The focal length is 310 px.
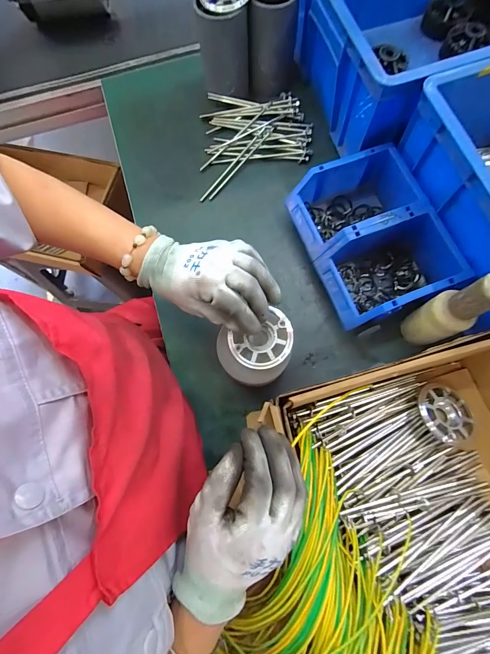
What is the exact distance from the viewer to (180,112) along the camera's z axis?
533 mm

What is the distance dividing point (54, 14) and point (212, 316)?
29.36 inches

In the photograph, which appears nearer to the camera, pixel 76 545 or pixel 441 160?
pixel 76 545

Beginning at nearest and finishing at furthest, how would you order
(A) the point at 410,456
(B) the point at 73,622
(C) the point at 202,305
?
(B) the point at 73,622, (C) the point at 202,305, (A) the point at 410,456

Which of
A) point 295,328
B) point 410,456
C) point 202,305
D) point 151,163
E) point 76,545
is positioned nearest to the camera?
point 76,545

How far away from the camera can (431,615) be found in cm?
30.4

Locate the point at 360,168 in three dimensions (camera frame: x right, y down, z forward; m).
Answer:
(0.158, -0.218, 0.426)

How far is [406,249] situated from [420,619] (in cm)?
42.6

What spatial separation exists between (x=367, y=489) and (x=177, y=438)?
21.9 centimetres

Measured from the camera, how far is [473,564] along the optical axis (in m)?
0.328

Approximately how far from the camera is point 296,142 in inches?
19.78

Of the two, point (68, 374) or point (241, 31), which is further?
point (241, 31)

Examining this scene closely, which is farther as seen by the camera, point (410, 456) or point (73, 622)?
point (410, 456)

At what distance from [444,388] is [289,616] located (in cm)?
29.3

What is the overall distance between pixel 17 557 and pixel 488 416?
46.2 cm

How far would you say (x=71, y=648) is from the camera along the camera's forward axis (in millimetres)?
161

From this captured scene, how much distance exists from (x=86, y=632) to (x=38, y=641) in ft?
0.090

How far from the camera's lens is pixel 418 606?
1.016 ft

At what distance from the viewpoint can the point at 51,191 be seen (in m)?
0.299

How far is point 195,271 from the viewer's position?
0.293 meters

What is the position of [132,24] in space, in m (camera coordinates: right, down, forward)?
(-0.225, -0.604, 0.620)

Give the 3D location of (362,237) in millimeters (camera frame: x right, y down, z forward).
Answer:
(147, -112, 388)

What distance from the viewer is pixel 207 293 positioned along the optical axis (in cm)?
29.5
